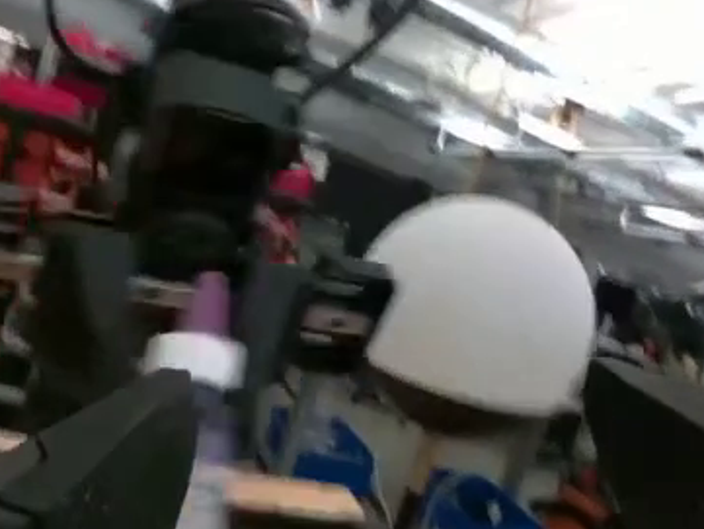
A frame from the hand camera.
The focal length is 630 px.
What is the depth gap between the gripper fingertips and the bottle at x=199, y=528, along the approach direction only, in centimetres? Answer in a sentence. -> Depth-wise, along the approach, the bottle at x=199, y=528 lies in front of the fingers by 3.1 centimetres.
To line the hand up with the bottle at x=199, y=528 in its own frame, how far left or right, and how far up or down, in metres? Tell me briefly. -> It's 0.045 metres to the left and 0.062 metres down.
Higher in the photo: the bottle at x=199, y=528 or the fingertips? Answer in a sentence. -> The fingertips are higher in the photo.
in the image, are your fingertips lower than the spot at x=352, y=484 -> No.
